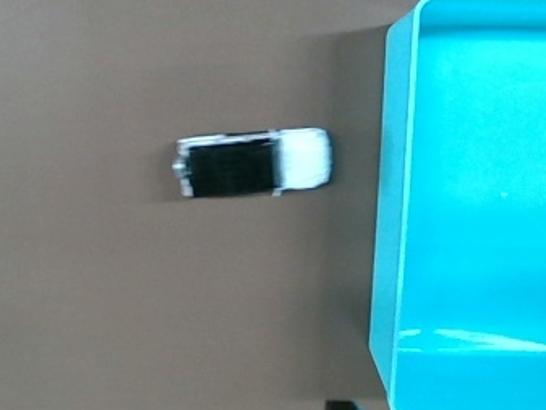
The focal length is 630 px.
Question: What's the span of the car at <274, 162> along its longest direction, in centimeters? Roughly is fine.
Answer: 13

